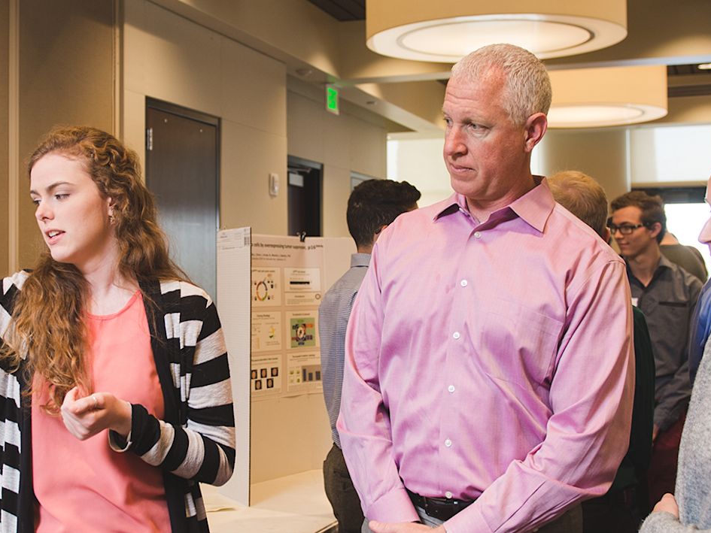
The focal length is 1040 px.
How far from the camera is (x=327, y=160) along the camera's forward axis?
1039 cm

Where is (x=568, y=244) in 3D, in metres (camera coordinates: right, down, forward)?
(0.38, -0.04, 1.94)

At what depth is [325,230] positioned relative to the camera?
10125 millimetres

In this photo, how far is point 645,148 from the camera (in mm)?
14652

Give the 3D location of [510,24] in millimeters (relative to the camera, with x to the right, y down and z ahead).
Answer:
(834, -1319, 5779)

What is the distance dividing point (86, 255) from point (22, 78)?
3368 mm

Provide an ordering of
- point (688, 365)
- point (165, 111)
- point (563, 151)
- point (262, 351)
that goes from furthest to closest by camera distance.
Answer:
point (563, 151) → point (165, 111) → point (262, 351) → point (688, 365)

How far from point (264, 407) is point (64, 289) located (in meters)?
3.18

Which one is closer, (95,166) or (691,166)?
(95,166)

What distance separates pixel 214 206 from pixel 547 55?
2445mm

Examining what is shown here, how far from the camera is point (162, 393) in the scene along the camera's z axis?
1882 millimetres

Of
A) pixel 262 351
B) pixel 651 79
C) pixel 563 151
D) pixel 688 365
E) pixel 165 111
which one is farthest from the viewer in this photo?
pixel 563 151

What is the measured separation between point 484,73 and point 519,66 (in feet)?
0.21

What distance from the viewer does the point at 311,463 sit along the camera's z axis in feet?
18.2

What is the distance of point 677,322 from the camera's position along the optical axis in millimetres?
4049

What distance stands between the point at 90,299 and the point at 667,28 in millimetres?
7637

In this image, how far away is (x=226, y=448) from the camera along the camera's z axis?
6.32 ft

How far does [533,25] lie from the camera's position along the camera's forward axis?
19.1ft

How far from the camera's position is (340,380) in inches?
132

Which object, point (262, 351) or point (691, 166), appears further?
point (691, 166)

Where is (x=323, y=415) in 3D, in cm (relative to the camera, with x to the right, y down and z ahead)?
(-18, 80, 560)

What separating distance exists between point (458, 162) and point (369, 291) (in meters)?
0.33

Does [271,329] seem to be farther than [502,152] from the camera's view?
Yes
